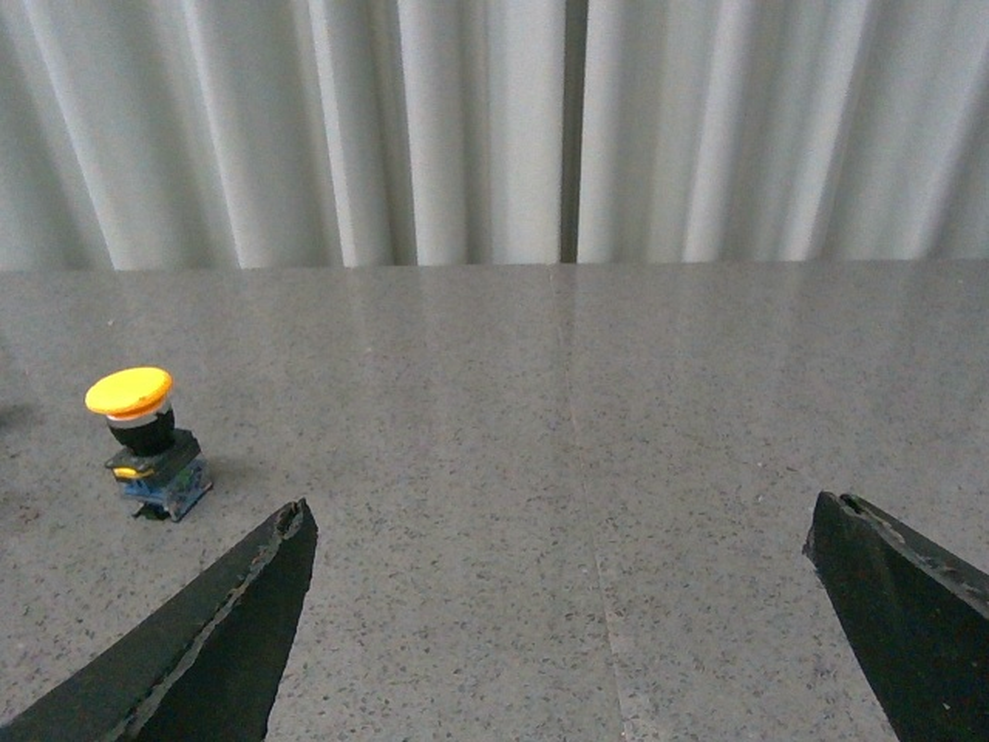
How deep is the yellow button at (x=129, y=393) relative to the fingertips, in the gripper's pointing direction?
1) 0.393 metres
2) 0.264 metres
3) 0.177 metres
3)
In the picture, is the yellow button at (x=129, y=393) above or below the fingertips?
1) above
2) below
1)
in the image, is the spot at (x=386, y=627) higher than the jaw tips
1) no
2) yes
1)
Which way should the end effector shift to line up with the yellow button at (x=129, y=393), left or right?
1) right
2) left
2)
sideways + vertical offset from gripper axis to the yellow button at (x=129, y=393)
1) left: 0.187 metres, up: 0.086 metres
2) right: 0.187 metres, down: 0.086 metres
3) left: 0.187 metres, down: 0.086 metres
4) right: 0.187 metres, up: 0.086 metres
3)
